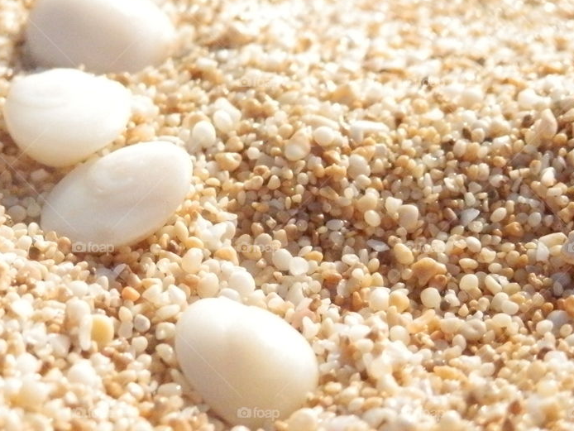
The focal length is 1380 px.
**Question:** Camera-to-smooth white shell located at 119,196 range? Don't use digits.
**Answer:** Five inches

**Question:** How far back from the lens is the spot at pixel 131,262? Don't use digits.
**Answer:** Five inches

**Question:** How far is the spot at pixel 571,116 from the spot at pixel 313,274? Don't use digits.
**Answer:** One inch

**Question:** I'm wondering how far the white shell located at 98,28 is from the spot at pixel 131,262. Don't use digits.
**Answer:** One inch

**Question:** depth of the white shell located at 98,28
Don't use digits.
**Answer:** Five inches

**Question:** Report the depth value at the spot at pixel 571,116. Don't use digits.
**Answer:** Five inches

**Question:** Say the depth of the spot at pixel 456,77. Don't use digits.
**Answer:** Five inches

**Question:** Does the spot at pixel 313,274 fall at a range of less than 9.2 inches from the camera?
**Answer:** Yes

